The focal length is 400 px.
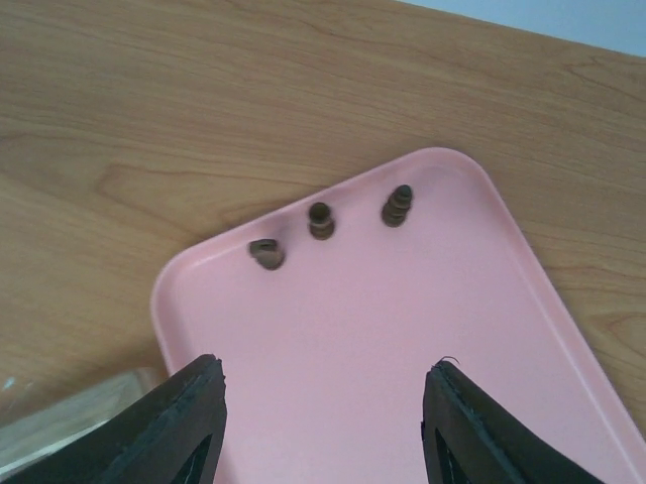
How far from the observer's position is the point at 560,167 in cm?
25.8

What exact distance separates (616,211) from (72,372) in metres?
0.356

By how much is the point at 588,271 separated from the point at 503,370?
0.272 ft

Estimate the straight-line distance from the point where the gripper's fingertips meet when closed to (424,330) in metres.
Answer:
0.153

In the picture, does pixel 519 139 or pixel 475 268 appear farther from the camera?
pixel 519 139

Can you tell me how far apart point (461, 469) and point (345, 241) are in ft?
0.598

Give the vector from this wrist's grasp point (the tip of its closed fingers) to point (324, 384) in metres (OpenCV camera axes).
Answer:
(0.000, 0.050, 0.135)

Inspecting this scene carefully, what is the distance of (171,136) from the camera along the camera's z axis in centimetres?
27.7

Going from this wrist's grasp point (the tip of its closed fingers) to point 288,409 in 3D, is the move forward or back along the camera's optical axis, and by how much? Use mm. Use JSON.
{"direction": "forward", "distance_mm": 132}

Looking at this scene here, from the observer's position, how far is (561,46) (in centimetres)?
28.0

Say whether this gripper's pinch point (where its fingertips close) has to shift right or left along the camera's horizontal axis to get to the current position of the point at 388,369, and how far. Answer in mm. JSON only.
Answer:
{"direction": "right", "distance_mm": 37}

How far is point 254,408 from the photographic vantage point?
22.8 centimetres

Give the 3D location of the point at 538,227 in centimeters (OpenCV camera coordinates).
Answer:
(13.7, -0.9, 25.0)

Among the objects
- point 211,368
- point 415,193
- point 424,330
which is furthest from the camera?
point 415,193

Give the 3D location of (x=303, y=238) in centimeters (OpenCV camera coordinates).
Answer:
(-1.3, -0.2, 25.2)

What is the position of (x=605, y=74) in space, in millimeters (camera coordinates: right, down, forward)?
(197, -117, 273)

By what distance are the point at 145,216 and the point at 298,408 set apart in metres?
0.158

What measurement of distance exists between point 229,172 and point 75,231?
110 millimetres

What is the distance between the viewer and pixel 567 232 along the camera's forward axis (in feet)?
0.813

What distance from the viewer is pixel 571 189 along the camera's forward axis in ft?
0.835

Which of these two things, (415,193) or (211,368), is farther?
(415,193)

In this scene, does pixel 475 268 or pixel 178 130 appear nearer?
pixel 475 268

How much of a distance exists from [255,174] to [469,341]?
0.562 feet

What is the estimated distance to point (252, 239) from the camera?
0.824 ft

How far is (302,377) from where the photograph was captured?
23.2 centimetres

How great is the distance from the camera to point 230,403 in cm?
23.0

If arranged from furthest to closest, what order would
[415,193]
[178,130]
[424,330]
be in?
[178,130] > [415,193] > [424,330]
